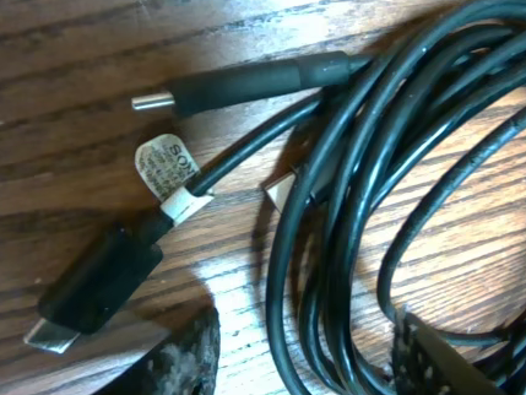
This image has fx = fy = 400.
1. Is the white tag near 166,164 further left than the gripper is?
yes
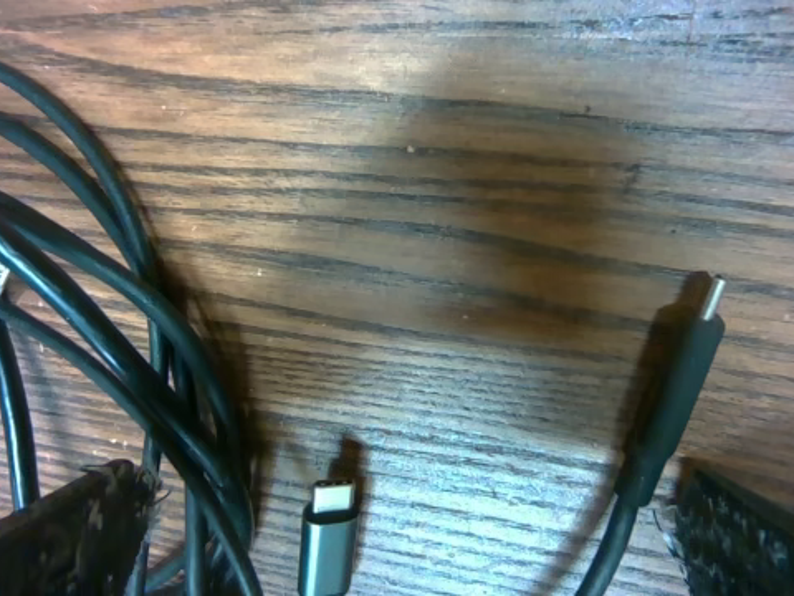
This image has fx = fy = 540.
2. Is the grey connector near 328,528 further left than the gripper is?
yes
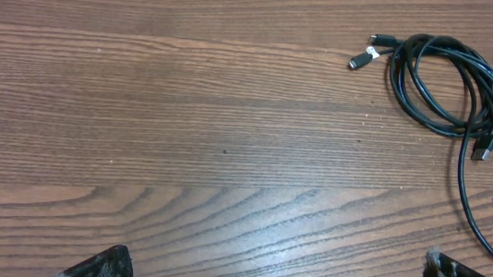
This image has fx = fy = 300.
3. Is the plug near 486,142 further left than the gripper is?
no
